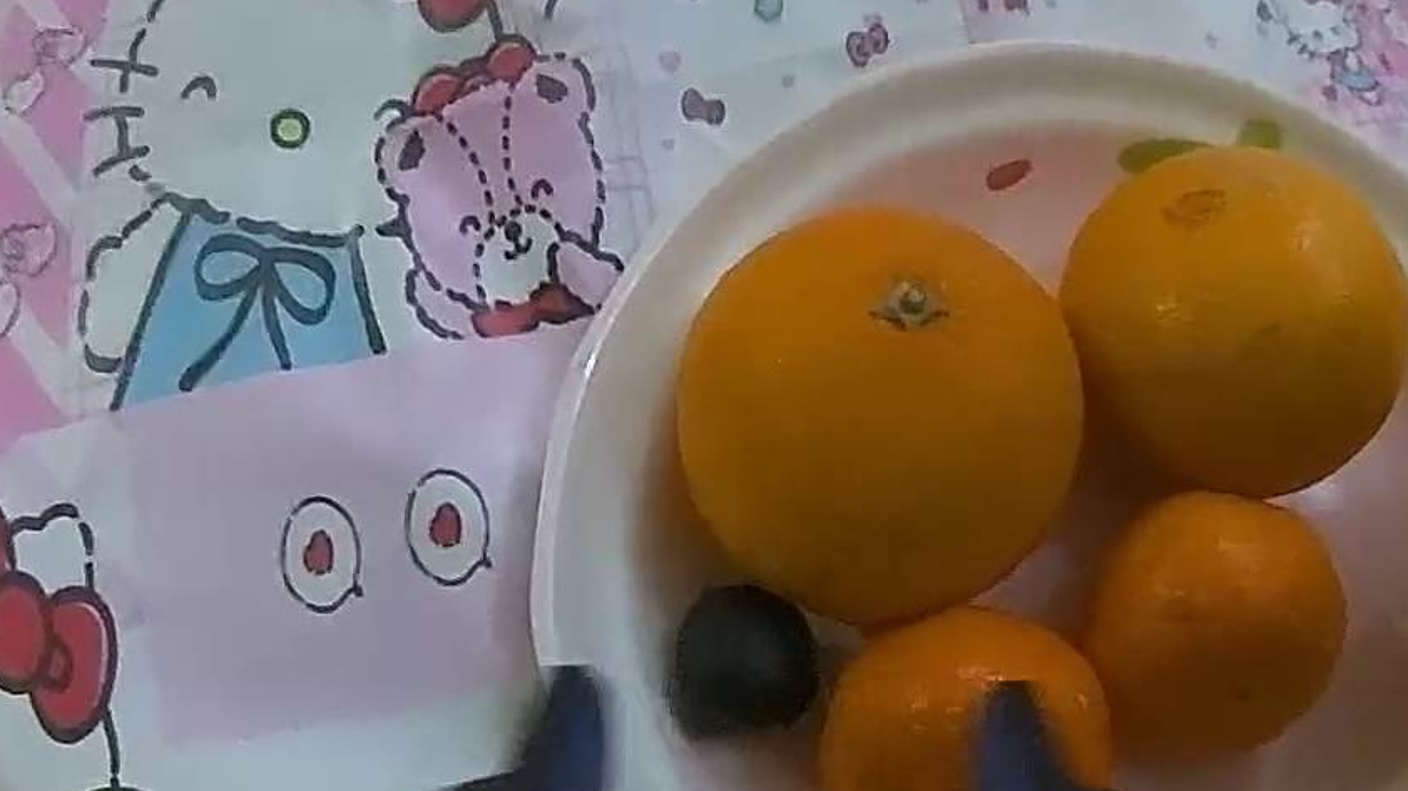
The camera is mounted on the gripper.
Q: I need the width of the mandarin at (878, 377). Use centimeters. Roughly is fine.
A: Roughly 6 cm.
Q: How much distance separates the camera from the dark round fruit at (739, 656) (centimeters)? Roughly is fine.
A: Roughly 15 cm.
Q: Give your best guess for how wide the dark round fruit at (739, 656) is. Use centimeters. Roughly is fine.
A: Roughly 2 cm.
